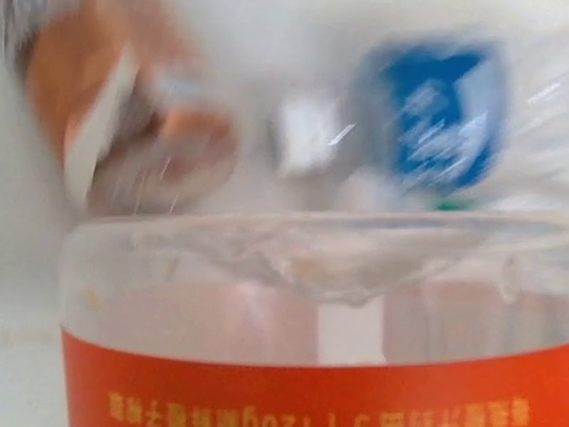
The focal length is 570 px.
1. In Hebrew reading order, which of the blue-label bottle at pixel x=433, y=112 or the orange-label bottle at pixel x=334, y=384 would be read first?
the blue-label bottle
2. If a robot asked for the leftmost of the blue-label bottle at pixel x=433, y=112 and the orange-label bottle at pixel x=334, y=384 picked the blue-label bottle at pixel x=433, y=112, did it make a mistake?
yes
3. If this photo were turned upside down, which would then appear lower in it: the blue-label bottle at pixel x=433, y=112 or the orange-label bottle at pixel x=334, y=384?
the blue-label bottle
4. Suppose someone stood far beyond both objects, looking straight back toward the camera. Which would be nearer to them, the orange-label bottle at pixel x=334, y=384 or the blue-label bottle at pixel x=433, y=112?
the blue-label bottle
